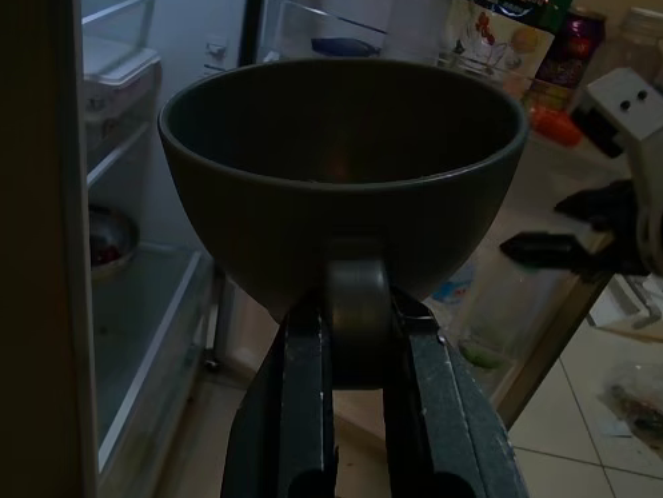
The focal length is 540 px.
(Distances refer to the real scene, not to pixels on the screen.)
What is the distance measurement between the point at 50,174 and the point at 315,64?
0.477ft

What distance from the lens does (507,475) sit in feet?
0.219

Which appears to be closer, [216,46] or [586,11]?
[586,11]

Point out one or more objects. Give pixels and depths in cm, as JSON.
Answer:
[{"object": "bowl", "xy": [344, 174], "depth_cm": 19.4}]

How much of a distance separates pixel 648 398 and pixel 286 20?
103.1 cm

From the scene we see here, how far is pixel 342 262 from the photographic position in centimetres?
10.1

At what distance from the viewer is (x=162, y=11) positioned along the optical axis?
657 millimetres

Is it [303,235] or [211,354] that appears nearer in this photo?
[303,235]

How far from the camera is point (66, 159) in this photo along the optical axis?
0.247m

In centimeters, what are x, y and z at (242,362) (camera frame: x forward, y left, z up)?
(98.4, 16.6, -20.9)

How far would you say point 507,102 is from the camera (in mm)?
143

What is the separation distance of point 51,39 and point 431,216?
186 mm

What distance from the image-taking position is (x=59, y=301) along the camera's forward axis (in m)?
0.293

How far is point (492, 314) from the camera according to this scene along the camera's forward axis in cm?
68.7

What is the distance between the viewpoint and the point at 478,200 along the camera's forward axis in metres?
0.113

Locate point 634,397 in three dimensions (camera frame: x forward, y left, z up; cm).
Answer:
(113.5, -63.3, -31.0)

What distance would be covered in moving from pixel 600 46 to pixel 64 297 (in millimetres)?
506

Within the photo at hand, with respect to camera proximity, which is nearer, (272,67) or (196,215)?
(196,215)
